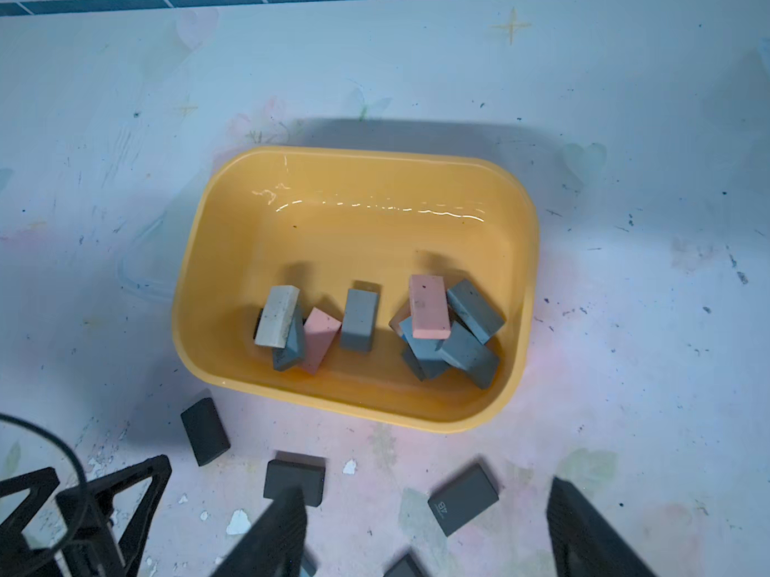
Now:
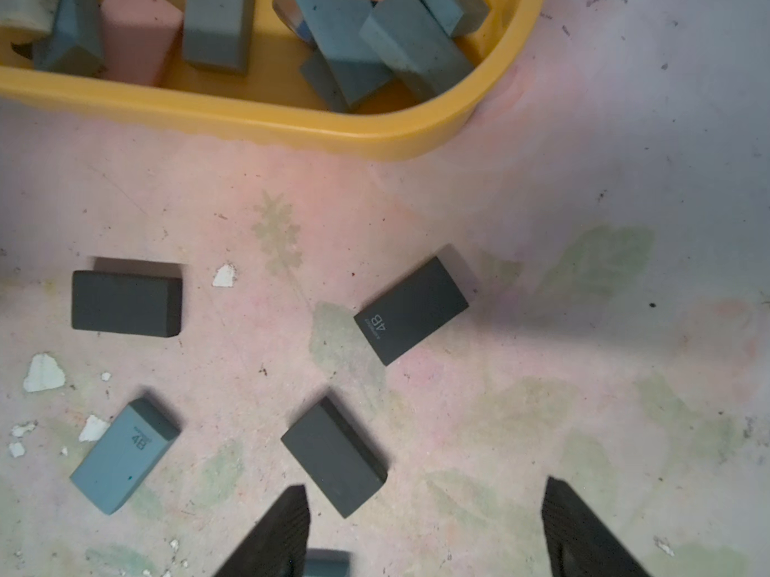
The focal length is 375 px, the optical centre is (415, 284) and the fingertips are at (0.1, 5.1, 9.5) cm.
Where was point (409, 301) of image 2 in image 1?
[462, 494]
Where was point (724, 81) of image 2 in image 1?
[652, 361]
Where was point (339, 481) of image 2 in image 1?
out of view
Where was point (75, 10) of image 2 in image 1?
[295, 336]
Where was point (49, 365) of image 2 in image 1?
[242, 517]
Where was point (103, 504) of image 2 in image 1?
out of view
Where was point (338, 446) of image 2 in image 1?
out of view
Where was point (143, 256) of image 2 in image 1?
[304, 451]
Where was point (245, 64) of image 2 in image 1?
[370, 349]
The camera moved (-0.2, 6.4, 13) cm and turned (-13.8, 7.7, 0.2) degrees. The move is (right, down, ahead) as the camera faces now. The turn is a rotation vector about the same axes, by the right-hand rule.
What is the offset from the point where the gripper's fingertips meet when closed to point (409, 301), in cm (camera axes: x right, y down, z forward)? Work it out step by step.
Match in image 1: (462, 494)
Lens distortion: small, but non-square pixels can throw off triangulation
Depth by eye: about 16.2 cm
Right of the camera = (x - centre x) * depth / focal length = (409 - 415) * 16.2 / 375 = -0.3 cm
Down from the camera = (y - centre y) * depth / focal length = (301 - 284) * 16.2 / 375 = 0.7 cm
From the fingertips = (right, down, depth) - fingertips = (-0.3, 0.7, 16.2) - (0.1, 5.1, 9.5) = (-0.4, -4.4, 6.7) cm
Between the fingers? no
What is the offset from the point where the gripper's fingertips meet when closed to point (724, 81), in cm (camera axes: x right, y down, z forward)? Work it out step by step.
Match in image 1: (652, 361)
Lens distortion: small, but non-square pixels can throw off triangulation
Depth by eye: about 16.1 cm
Right of the camera: about 13.3 cm
Down from the camera: about -8.2 cm
From the fingertips = (right, down, depth) - fingertips = (13.3, -8.2, 16.1) - (0.1, 5.1, 9.5) = (13.2, -13.3, 6.6) cm
Between the fingers? no
